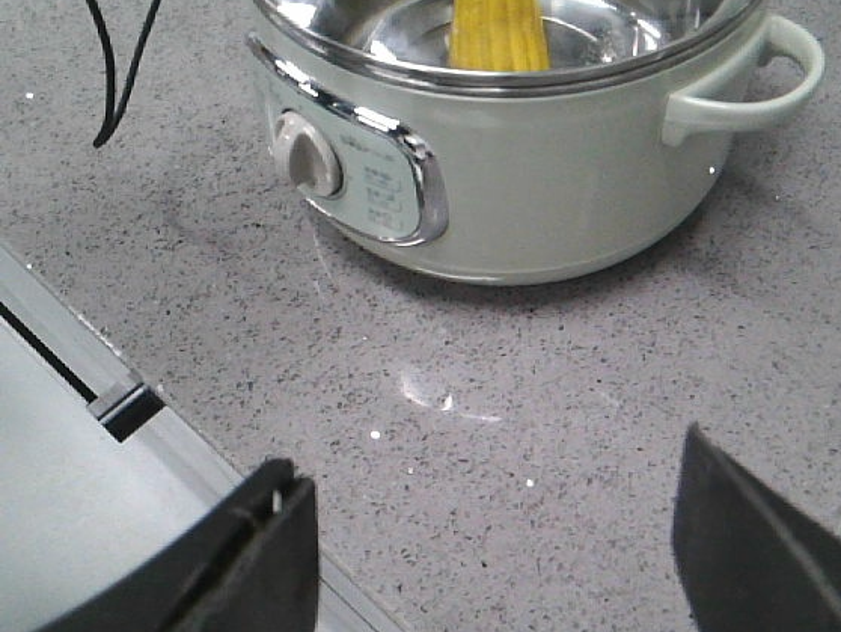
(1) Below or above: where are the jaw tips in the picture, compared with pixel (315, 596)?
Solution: Above.
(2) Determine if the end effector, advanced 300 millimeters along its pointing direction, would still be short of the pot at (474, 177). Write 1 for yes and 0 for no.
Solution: 0
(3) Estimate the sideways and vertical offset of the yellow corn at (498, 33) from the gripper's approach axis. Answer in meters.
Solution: Right by 0.005 meters, up by 0.067 meters.
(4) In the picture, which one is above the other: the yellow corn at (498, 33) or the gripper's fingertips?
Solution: The yellow corn at (498, 33).
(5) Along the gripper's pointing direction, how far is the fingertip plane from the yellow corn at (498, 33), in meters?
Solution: 0.283 meters.
